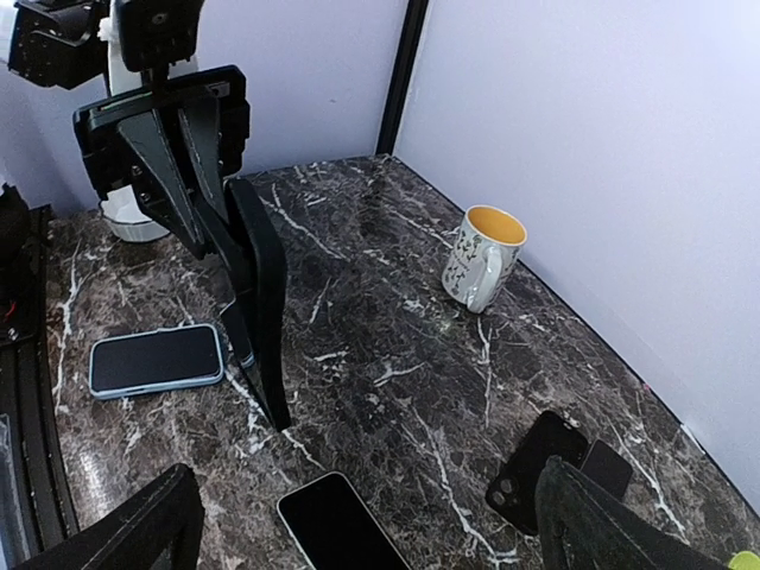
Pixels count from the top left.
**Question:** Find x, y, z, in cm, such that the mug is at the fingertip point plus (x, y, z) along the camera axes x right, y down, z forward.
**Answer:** (14.6, -9.0, 38.3)

